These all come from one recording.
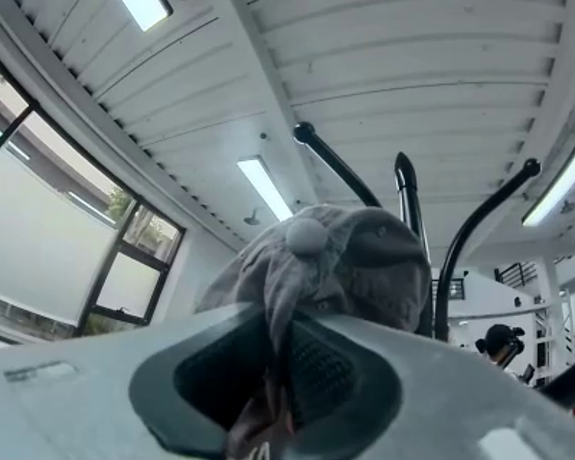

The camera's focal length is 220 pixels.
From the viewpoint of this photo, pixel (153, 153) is 2.09 meters away.
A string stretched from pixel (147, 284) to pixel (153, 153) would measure 1.73 meters.
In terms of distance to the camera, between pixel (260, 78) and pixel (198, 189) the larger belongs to pixel (198, 189).
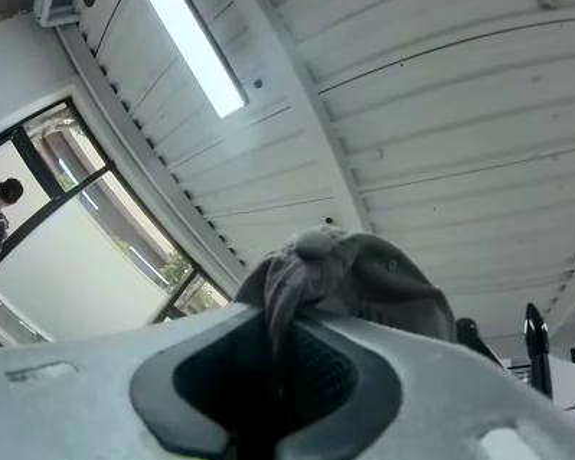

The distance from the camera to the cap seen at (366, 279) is 0.12 meters.
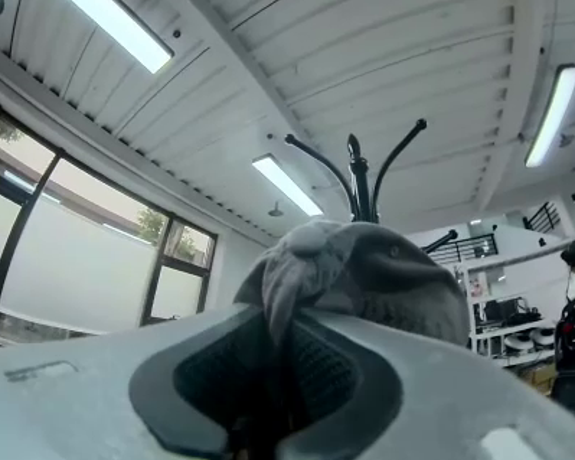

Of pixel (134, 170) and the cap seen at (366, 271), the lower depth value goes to the cap seen at (366, 271).
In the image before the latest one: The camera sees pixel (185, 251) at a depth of 2.63 meters.
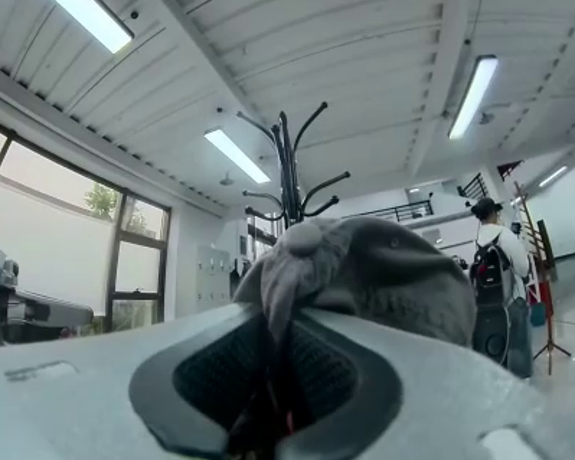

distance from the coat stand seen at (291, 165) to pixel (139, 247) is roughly 3.09 meters
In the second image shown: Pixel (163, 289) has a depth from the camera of 2.42 meters.
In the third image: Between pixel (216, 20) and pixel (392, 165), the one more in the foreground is pixel (216, 20).
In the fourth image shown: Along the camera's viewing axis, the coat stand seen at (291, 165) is 0.60 meters out.
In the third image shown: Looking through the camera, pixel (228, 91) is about 1.42 meters away.
